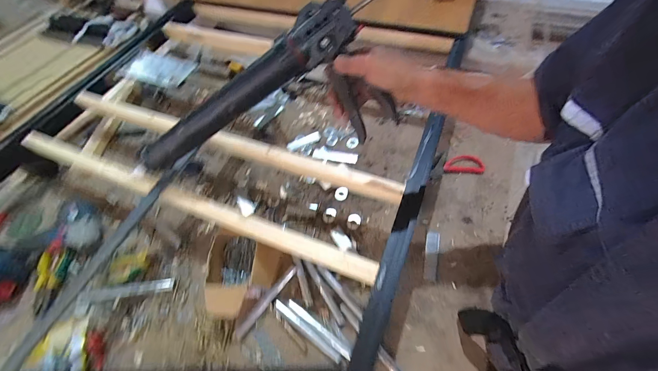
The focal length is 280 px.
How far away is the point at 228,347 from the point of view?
515 mm

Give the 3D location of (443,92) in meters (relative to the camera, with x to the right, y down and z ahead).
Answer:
(0.156, -0.127, 0.384)

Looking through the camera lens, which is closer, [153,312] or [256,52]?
[153,312]

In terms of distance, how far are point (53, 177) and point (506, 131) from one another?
107.6 centimetres

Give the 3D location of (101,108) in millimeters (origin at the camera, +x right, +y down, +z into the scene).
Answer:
(-598, -203, 737)

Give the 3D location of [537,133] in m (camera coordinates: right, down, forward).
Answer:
(0.300, -0.075, 0.404)

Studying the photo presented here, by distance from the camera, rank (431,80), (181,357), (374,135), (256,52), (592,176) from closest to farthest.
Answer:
(592,176)
(431,80)
(181,357)
(374,135)
(256,52)

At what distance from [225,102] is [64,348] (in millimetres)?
562

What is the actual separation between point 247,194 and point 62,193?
51.4 centimetres

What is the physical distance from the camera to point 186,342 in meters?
0.527

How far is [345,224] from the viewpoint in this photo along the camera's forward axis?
25.05 inches

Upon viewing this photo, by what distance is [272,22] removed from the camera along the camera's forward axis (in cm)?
93.2

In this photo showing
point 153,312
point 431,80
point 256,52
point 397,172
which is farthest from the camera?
point 256,52

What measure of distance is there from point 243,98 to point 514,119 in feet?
1.340

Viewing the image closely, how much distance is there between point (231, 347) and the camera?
1.689 ft

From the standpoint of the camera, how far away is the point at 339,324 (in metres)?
0.521

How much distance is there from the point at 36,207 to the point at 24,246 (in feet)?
0.657

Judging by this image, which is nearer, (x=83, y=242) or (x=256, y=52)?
(x=83, y=242)

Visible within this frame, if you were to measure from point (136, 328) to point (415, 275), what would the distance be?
0.560 meters

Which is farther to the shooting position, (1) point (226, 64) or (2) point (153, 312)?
(1) point (226, 64)

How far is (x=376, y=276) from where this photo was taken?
1.452 ft

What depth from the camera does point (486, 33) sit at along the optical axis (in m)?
0.964

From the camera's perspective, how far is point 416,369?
47.7 centimetres
